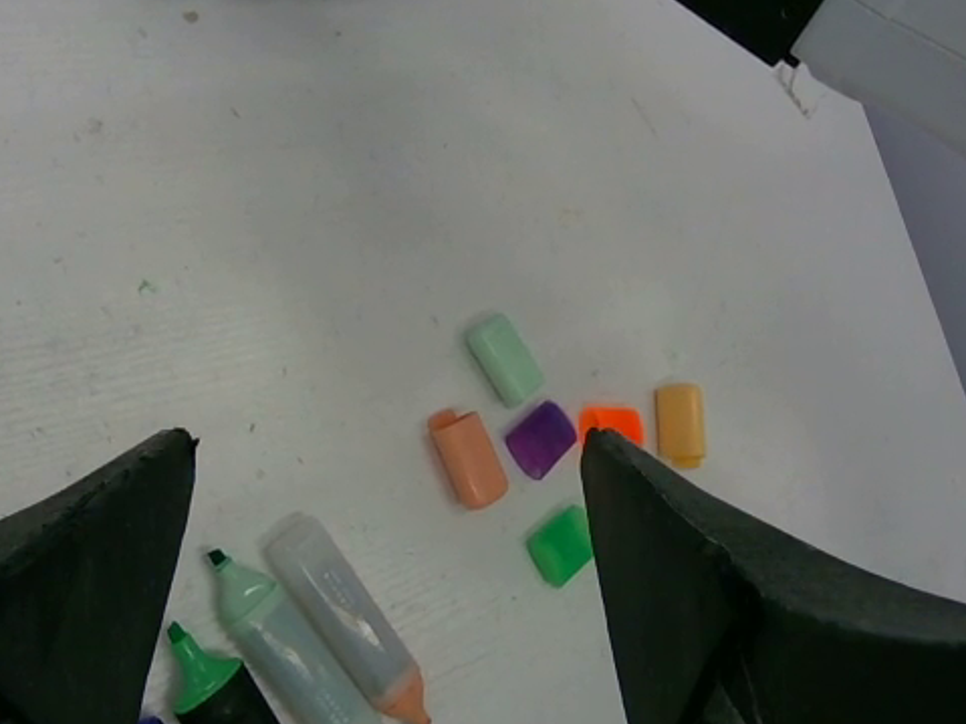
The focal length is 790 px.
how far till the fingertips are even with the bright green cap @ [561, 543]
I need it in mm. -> Still 85 mm.
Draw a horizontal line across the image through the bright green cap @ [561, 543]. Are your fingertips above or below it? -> In the image, the fingertips are above the bright green cap @ [561, 543].
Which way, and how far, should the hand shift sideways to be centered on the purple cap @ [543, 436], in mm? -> For the purple cap @ [543, 436]: 57 mm to the right.
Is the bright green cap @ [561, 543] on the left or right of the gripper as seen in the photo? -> My answer: right.
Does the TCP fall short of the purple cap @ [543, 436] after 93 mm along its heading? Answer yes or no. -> Yes
